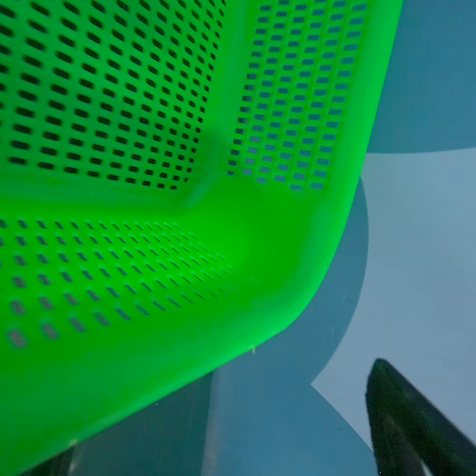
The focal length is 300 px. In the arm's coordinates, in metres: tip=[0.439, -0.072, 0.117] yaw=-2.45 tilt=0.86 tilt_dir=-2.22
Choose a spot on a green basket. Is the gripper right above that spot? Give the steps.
Green basket: pixel (72, 154)
Where the gripper would land: (66, 283)
Offset right in the image: about 0.011 m
Offset up in the image: about 0.061 m
Image right, in the arm's axes = (cos(yaw), sin(yaw)) = (cos(-2.45), sin(-2.45)) = (-0.770, -0.638)
Image up, in the arm's axes = (-sin(yaw), cos(yaw)) = (0.638, -0.770)
Move = offset right * image right + offset up * image up = 0.011 * (-0.770, -0.638) + 0.061 * (0.638, -0.770) = (0.030, -0.054) m
Goal = tip + move = (0.439, -0.072) + (0.030, -0.054) = (0.469, -0.126) m
Length of the move = sqrt(0.030^2 + (-0.054)^2) = 0.062 m
Lined up (within 0.02 m)? 0.062 >= 0.02, so no
